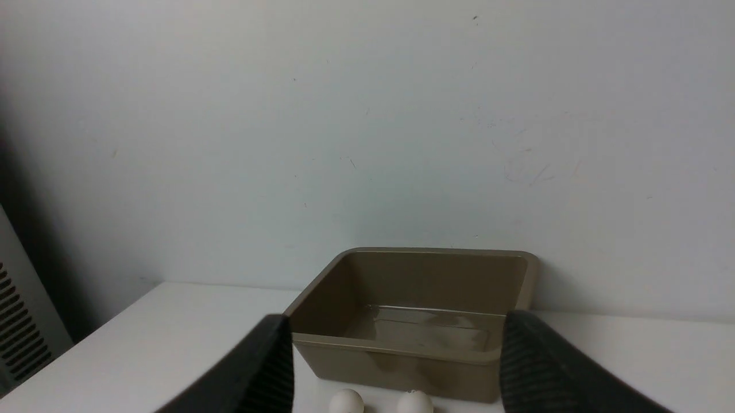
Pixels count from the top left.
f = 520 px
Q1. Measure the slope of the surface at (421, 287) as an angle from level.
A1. 84 deg

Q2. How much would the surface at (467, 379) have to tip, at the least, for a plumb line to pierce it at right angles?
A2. 74 deg

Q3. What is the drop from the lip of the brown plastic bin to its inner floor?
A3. 9 centimeters

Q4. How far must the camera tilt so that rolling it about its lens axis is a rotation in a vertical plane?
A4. 20 deg

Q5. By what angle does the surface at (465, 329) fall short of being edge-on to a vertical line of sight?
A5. 89 deg

